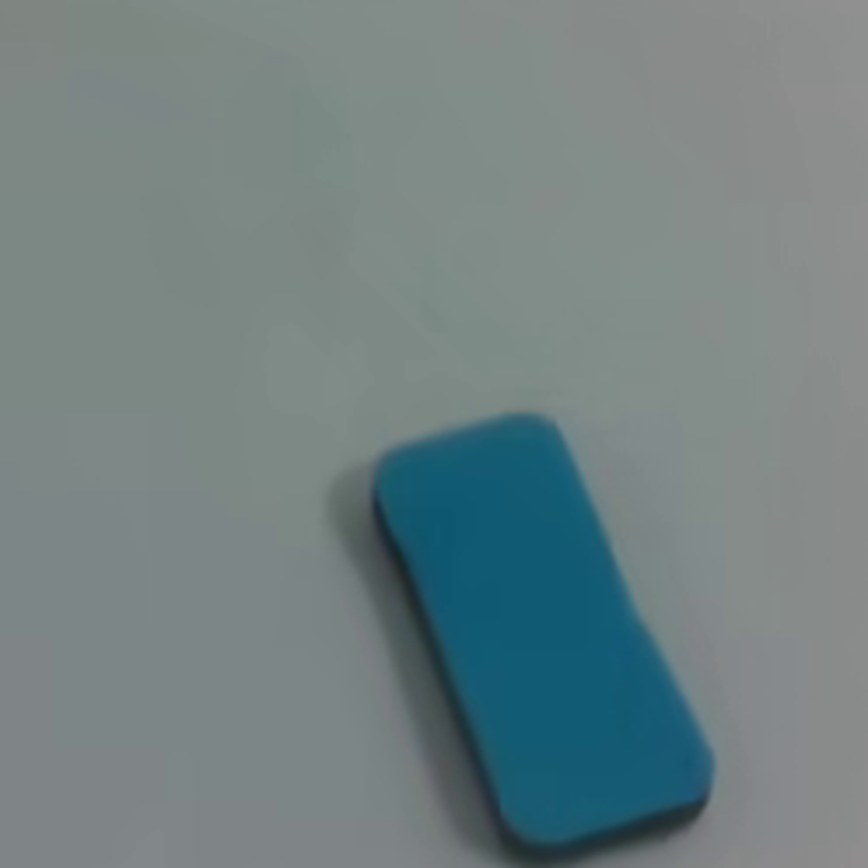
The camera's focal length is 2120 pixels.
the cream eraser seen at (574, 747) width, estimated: can't see any cream eraser
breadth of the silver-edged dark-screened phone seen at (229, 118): silver-edged dark-screened phone not visible
